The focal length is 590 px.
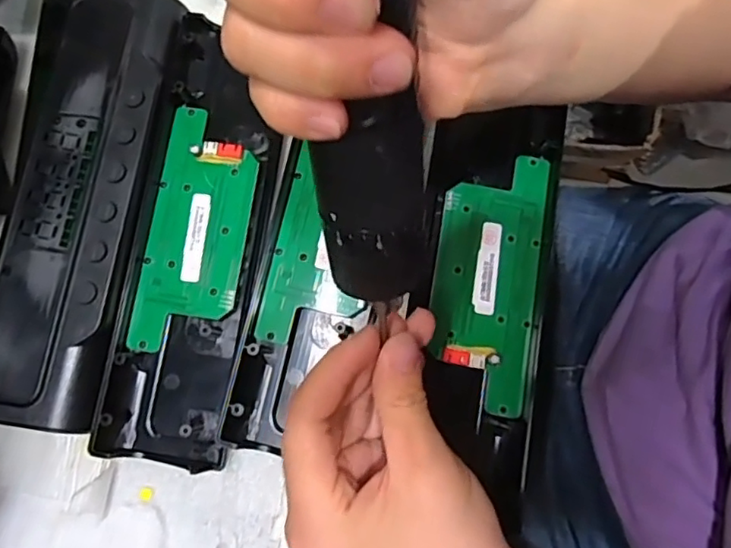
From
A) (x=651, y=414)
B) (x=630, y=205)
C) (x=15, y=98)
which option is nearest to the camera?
(x=15, y=98)

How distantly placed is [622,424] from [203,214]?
12.30 inches

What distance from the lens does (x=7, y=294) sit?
11.99 inches

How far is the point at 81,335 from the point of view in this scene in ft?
0.993

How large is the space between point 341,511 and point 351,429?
0.138 ft

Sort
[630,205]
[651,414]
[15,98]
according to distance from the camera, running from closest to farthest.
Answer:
[15,98] → [651,414] → [630,205]

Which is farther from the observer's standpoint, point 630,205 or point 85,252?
point 630,205

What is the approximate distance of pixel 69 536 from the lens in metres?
0.317

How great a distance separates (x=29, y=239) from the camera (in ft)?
1.008

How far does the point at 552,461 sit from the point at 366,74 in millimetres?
444

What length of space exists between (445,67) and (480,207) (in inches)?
6.01

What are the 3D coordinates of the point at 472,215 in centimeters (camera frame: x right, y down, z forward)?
(5.8, -3.2, 31.7)

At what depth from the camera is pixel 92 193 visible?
1.019 feet

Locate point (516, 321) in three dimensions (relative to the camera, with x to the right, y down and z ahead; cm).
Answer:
(7.9, 2.4, 31.2)

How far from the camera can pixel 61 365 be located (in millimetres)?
300

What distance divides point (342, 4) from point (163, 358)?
0.252 meters

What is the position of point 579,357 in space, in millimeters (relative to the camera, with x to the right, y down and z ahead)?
(173, 66, 484)

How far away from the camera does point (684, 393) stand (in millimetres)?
379

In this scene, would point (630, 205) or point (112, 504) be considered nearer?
point (112, 504)

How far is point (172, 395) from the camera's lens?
32.5 centimetres

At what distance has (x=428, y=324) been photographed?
246 mm

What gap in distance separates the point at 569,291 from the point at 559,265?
0.078 feet

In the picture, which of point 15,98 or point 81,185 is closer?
point 81,185
